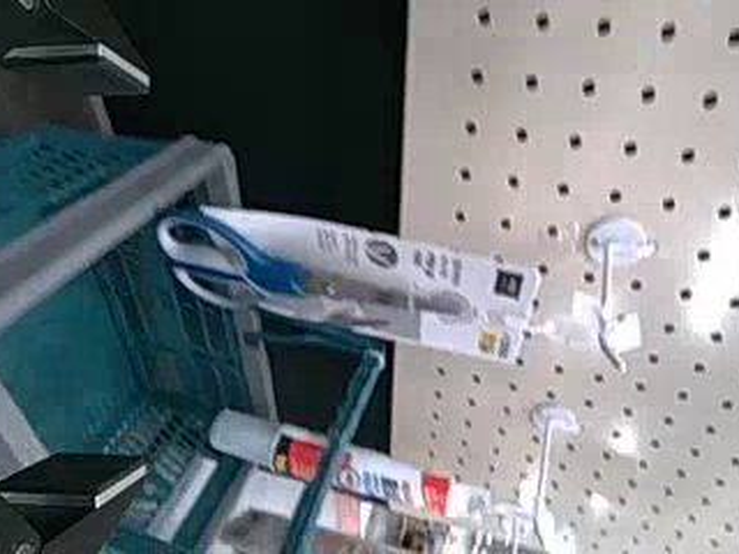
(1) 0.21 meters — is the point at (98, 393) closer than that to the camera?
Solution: No.
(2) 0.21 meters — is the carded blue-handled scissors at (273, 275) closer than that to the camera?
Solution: No.
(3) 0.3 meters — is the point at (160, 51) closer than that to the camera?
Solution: No.
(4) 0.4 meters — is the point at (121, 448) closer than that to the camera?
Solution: No.
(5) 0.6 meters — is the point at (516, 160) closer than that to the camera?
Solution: Yes.
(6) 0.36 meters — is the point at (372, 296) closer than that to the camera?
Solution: Yes.
